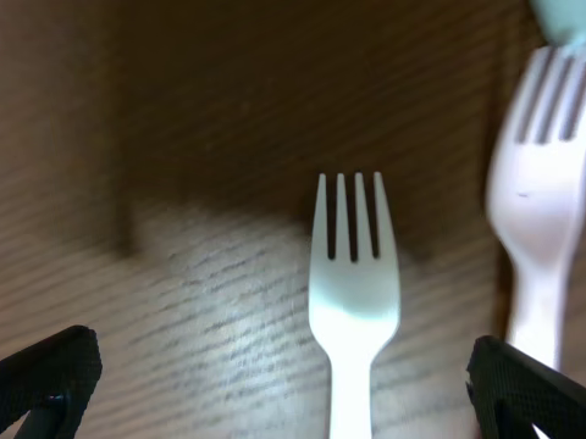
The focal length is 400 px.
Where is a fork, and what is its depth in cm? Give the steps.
Location: (543, 156)
Edges: (487, 196), (585, 213)
Span in the image = √((585 - 487)² + (213 - 196)²) = 99 px
True span ≈ 2.9 cm
Depth = focal length · true span / span in the image = 400 · 2.9 / 99 = 11.7 cm
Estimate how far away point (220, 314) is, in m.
0.12
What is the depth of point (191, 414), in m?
0.14
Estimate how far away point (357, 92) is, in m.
0.11
